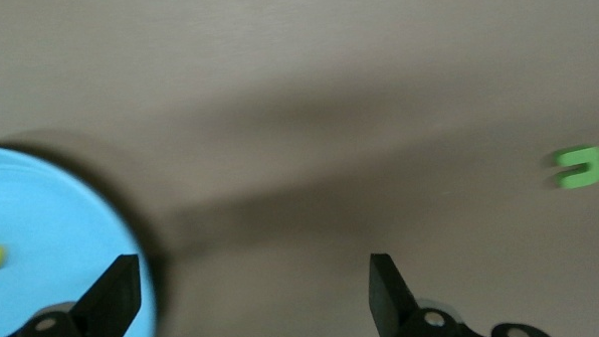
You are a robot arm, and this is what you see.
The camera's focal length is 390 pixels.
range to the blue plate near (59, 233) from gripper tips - 15.2 centimeters
